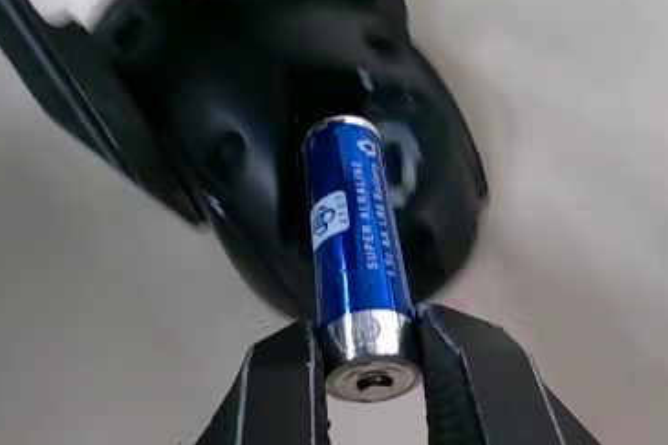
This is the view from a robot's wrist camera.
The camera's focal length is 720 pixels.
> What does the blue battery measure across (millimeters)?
13 mm
